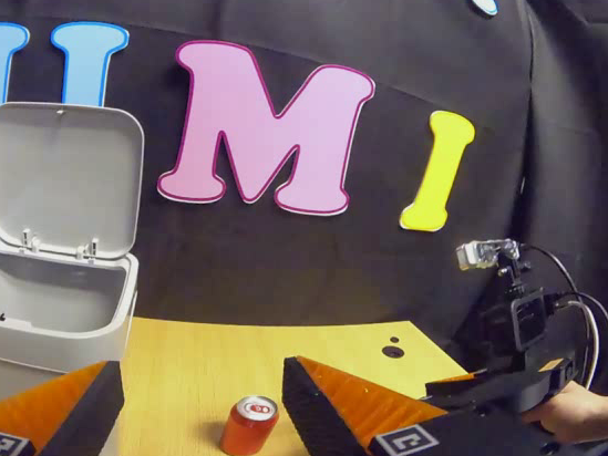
1. Between the garbage bin at (26, 328) and the pop can at (249, 427), how far is it?
30.7cm
2. Judging by depth only, is the pop can at (249, 427) nearer to the viewer than the garbage bin at (26, 328)? Yes or no?
no
3. Check which of the spot at (279, 2) and the spot at (258, 454) is farther from the camera.
the spot at (279, 2)
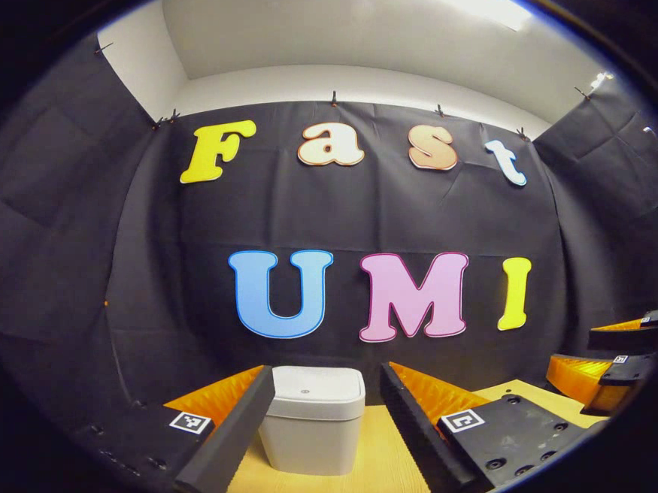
4. Between the spot at (366, 246) and the small white garbage bin at (313, 426), how far is it?
57.2cm
5. Judging by depth only, is the spot at (259, 173) nearer to the viewer than the small white garbage bin at (313, 426)? Yes or no?
no
6. Check which of the spot at (286, 346) and the spot at (323, 415) is farther from the camera.
the spot at (286, 346)
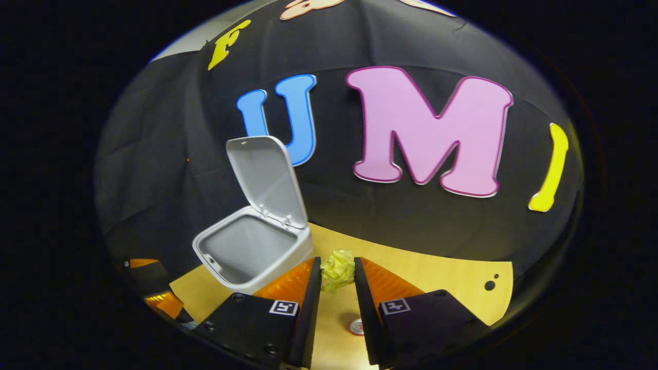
7. Between the open bin at (241, 252) and the crumpled yellow-green paper at (336, 266), how far is it?
35.3cm
8. Judging by depth only, is the spot at (194, 192) nearer to the viewer than the open bin at (241, 252)? Yes or no?
no
9. Check which of the spot at (320, 94) and the crumpled yellow-green paper at (336, 266) is farther from the camera.
the spot at (320, 94)
